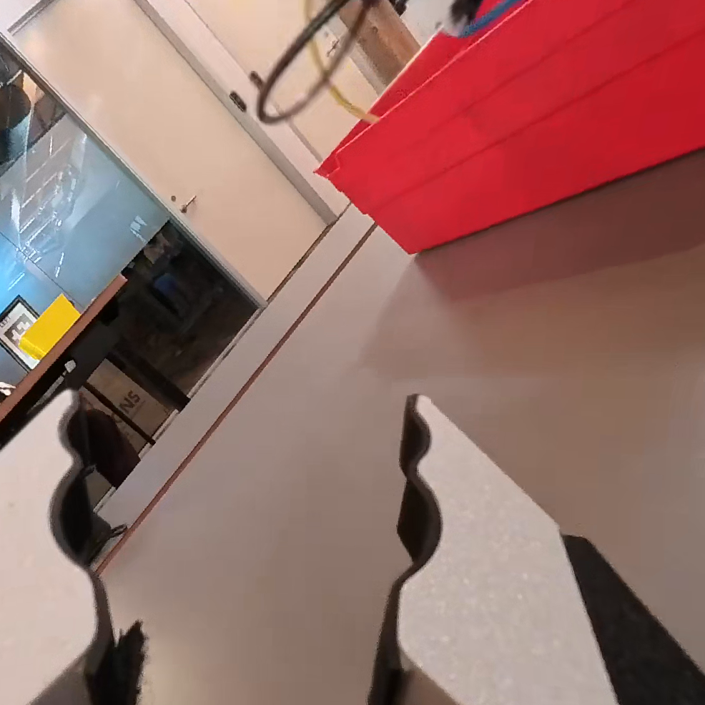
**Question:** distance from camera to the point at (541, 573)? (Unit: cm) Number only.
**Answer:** 8.4

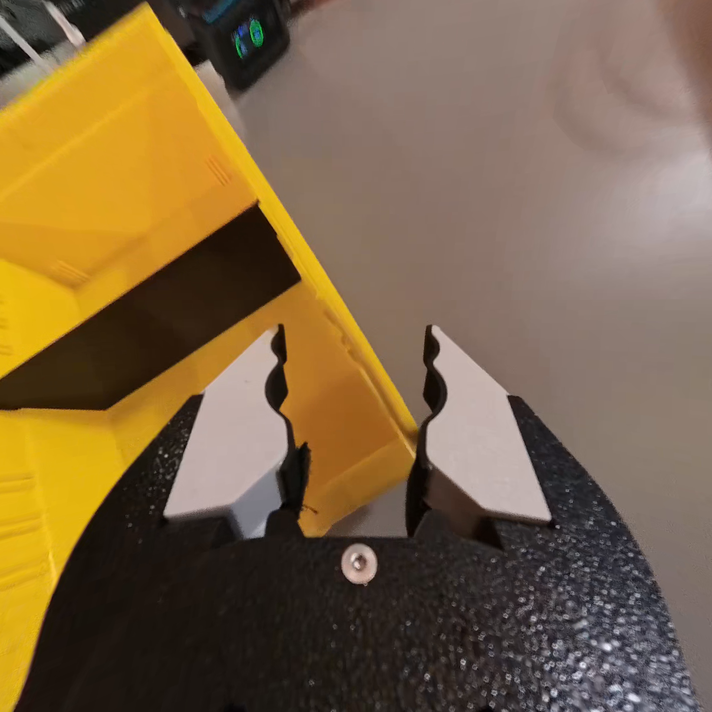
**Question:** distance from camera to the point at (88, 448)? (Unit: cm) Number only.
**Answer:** 19.9

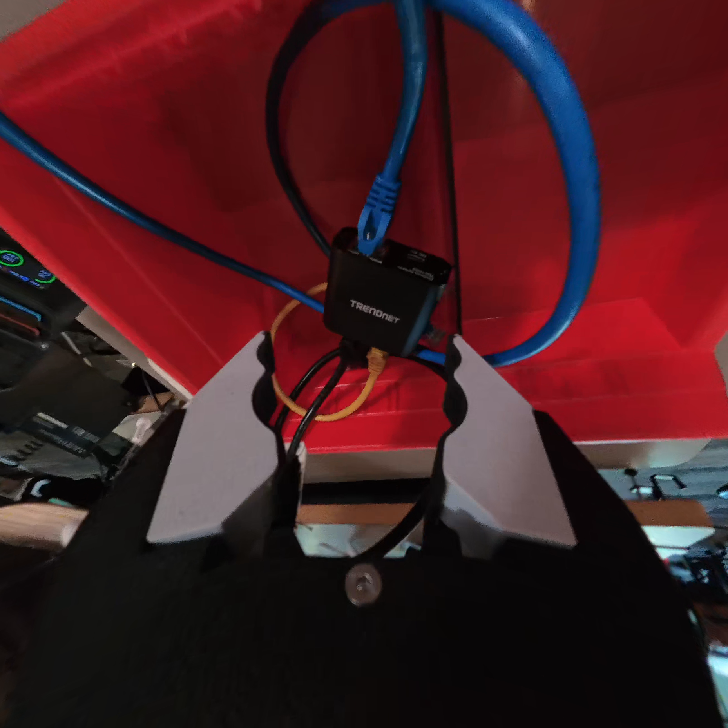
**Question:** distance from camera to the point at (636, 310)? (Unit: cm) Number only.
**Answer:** 21.5

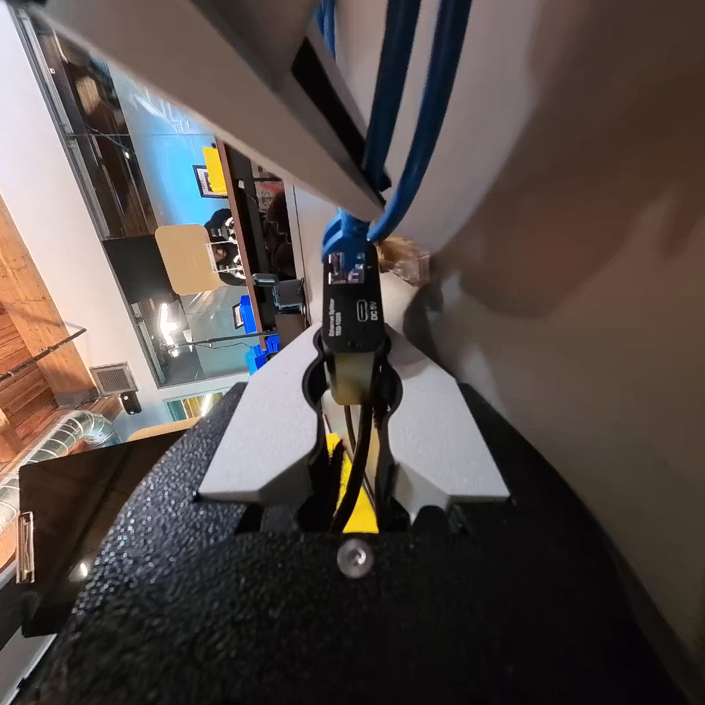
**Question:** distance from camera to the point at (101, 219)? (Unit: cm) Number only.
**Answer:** 315.4

